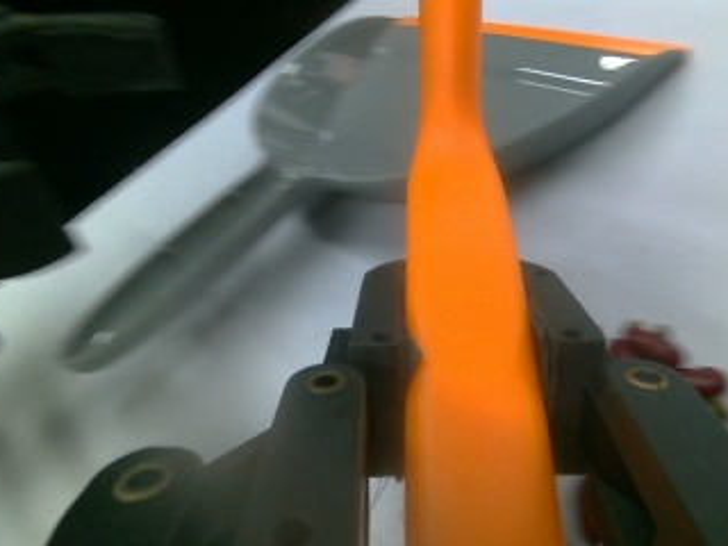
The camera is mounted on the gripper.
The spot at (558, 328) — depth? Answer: roughly 7.5 centimetres
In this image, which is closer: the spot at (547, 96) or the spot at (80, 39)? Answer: the spot at (80, 39)
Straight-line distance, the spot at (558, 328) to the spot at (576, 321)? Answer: roughly 0.4 centimetres
